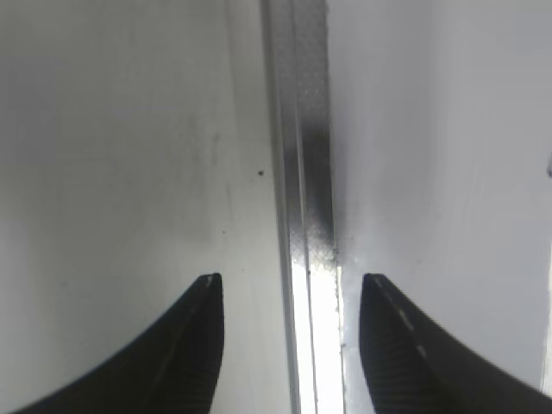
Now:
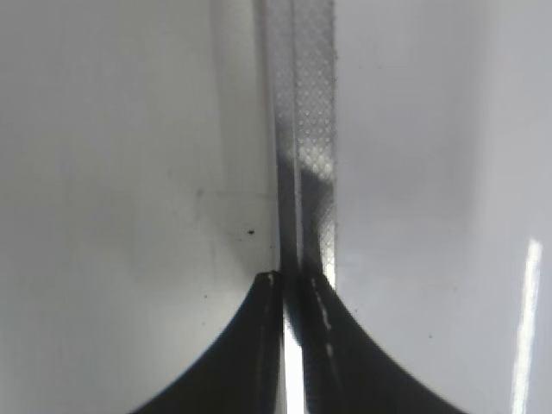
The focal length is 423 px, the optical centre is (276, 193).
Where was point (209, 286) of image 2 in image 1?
[225, 223]
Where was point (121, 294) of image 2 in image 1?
[151, 229]
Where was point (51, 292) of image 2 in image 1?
[93, 228]
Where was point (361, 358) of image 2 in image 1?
on the gripper
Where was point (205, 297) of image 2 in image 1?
[223, 232]
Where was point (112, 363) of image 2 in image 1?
[143, 292]
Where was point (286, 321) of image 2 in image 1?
[292, 249]
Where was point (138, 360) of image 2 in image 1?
[165, 289]
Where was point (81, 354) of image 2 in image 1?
[117, 283]
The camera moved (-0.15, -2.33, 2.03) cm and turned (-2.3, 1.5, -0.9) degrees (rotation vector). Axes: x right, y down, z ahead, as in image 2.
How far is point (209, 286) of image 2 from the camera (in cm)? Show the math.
Same point in image 1: (225, 223)
Lens distortion: small
With the camera's turn undone = (225, 223) rotated by (2.3, -1.5, 0.9) degrees = (214, 205)
Shift in y = 205 - 286 = -81 px
Pixels from centre = 205 - 193 = 12 px
Depth = (focal length · move down - pixels from centre · move ahead) / shift = (423 · (-2.33) - 12 · 2.03) / (-81) = (-985.59 - 24.36) / (-81) = -1009.95 / (-81) = 12.5 cm
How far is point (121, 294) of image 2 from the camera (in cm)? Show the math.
Same point in image 1: (151, 229)
Lens distortion: small
With the camera's turn undone = (151, 229) rotated by (2.3, -1.5, 0.9) degrees = (139, 210)
Shift in y = 210 - 294 = -84 px
Pixels from centre = 210 - 193 = 17 px
Depth = (focal length · move down - pixels from centre · move ahead) / shift = (423 · (-2.33) - 17 · 2.03) / (-84) = (-985.59 - 34.51) / (-84) = -1020.1 / (-84) = 12.1 cm
